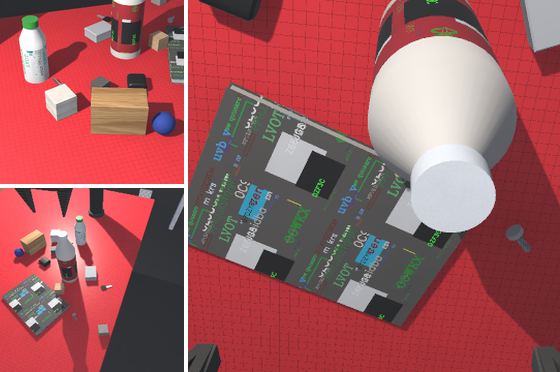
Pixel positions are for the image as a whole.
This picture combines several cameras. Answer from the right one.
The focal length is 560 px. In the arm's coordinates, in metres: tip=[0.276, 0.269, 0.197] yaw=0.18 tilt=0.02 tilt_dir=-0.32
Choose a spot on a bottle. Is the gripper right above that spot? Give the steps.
Bottle: pixel (440, 109)
Spot straight below the gripper: (385, 151)
Gap right in the image ≈ 0.022 m
Gap up in the image ≈ 0.025 m
Image right, in the arm's axes = (cos(yaw), sin(yaw)) = (cos(0.18), sin(0.18)) = (0.984, 0.179)
Image up, in the arm's axes = (-sin(yaw), cos(yaw)) = (-0.179, 0.984)
Move = gap right × image right + gap up × image up = 0.022 × (0.984, 0.179) + 0.025 × (-0.179, 0.984) = (0.017, 0.029) m
Target = tip + move = (0.276, 0.269) + (0.017, 0.029) = (0.293, 0.298) m
Length of the move = √(0.017² + 0.029²) = 0.034 m
Lined up (within 0.02 m)? 0.034 ≥ 0.02, so no
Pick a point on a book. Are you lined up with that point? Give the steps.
Book: pixel (309, 209)
Spot straight below the gripper: (385, 151)
Gap right in the image ≈ -0.069 m
Gap up in the image ≈ -0.127 m
Image right, in the arm's axes = (cos(yaw), sin(yaw)) = (cos(0.18), sin(0.18)) = (0.984, 0.179)
Image up, in the arm's axes = (-sin(yaw), cos(yaw)) = (-0.179, 0.984)
Move = gap right × image right + gap up × image up = -0.069 × (0.984, 0.179) + (-0.127) × (-0.179, 0.984) = (-0.045, -0.137) m
Target = tip + move = (0.276, 0.269) + (-0.045, -0.137) = (0.231, 0.132) m
Length of the move = √((-0.045)² + (-0.137)²) = 0.144 m
Lined up (within 0.02 m)? 0.144 ≥ 0.02, so no
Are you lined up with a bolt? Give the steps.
Bolt: pixel (516, 235)
Spot straight below the gripper: (385, 151)
Gap right in the image ≈ 0.097 m
Gap up in the image ≈ -0.154 m
Image right, in the arm's axes = (cos(yaw), sin(yaw)) = (cos(0.18), sin(0.18)) = (0.984, 0.179)
Image up, in the arm's axes = (-sin(yaw), cos(yaw)) = (-0.179, 0.984)
Move = gap right × image right + gap up × image up = 0.097 × (0.984, 0.179) + (-0.154) × (-0.179, 0.984) = (0.123, -0.134) m
Target = tip + move = (0.276, 0.269) + (0.123, -0.134) = (0.399, 0.135) m
Length of the move = √(0.123² + (-0.134)²) = 0.182 m
Lined up (within 0.02 m)? 0.182 ≥ 0.02, so no
